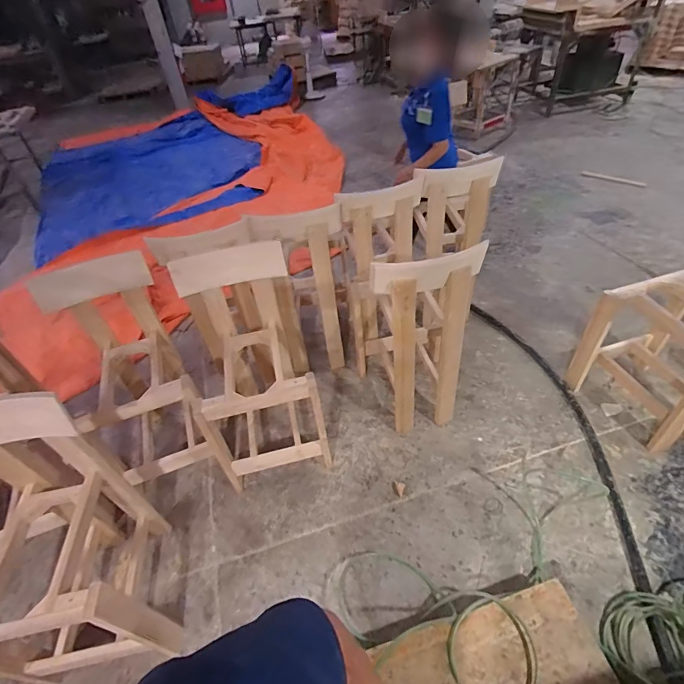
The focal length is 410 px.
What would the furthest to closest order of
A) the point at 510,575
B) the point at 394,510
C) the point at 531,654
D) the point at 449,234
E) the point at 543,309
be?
the point at 543,309
the point at 449,234
the point at 394,510
the point at 510,575
the point at 531,654

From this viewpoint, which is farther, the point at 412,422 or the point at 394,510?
the point at 412,422

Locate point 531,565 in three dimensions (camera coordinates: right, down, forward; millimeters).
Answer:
(684, 806, 1470)

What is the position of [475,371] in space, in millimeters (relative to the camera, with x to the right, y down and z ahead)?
(686, 154, 2089)

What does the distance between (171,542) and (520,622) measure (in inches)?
49.60

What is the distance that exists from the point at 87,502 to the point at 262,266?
91.8cm

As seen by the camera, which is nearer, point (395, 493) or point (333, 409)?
point (395, 493)

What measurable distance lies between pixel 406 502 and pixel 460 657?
1.734 feet

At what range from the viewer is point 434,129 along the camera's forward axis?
82.55 inches

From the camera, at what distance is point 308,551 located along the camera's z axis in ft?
4.971

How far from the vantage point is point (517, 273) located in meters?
2.605

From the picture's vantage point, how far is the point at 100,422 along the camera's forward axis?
4.465 feet

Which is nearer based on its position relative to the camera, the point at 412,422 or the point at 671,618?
the point at 671,618

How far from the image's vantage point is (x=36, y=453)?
1268 mm

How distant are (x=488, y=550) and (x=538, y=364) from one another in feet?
3.175

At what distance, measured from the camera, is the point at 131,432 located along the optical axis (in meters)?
1.915

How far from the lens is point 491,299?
2.492 meters

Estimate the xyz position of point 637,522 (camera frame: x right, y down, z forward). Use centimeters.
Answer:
(110.0, 67.2, 151.8)

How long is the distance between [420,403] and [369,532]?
685 millimetres

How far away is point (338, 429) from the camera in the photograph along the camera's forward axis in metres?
1.942

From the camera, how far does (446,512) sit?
5.286 ft

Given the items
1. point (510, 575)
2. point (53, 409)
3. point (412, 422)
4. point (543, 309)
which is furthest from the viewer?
point (543, 309)

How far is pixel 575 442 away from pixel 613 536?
1.269ft
